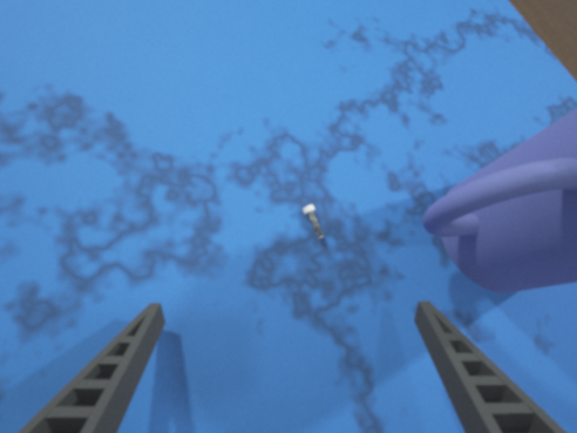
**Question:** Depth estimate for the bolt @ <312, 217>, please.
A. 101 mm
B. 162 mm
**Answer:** B.

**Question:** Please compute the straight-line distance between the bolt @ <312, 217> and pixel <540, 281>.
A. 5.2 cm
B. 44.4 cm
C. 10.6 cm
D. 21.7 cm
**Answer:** C.

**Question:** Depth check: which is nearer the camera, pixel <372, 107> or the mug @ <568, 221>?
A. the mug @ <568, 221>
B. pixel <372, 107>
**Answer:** A.

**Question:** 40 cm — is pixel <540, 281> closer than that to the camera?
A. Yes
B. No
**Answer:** A.

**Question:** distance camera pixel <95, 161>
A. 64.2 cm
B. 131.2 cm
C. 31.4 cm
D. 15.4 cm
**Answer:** D.

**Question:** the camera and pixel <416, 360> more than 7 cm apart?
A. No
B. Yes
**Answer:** B.

